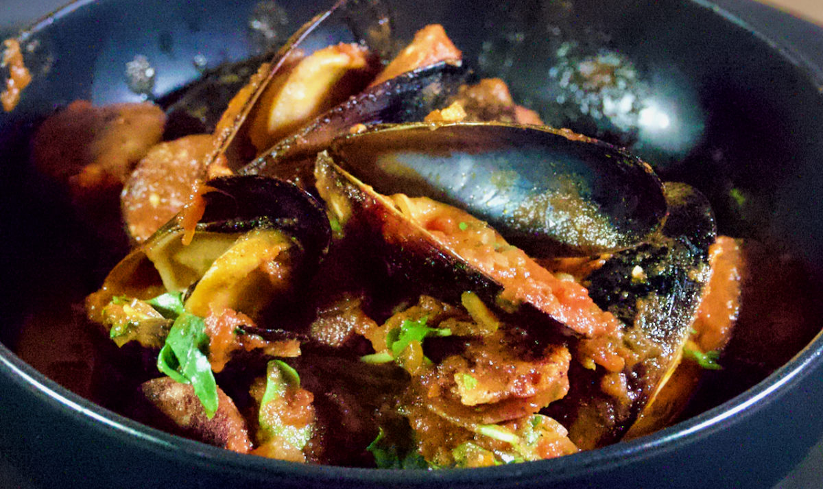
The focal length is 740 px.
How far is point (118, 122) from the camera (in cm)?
18.4
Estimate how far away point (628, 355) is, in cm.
13.1
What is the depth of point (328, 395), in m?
0.128
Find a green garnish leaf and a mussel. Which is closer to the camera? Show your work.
Green garnish leaf: at (190, 359), depth ≈ 12.2 cm
Mussel: at (516, 182), depth ≈ 14.2 cm
Comparison: 12.2 < 14.2
Answer: green garnish leaf
